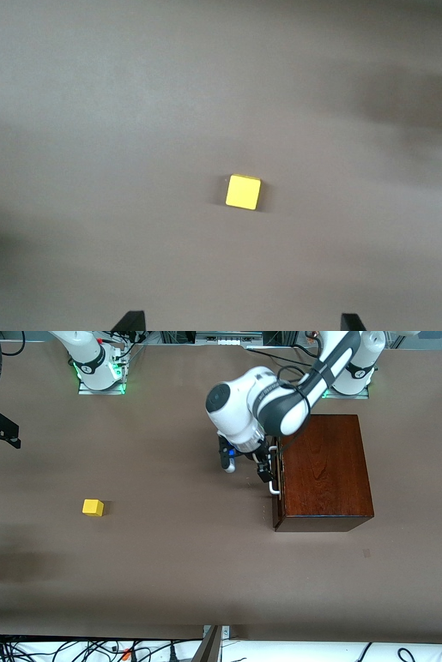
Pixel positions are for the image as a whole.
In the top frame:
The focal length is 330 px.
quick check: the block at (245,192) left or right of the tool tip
left
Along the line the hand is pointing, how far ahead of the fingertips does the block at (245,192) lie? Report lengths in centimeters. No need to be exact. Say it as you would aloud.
forty centimetres
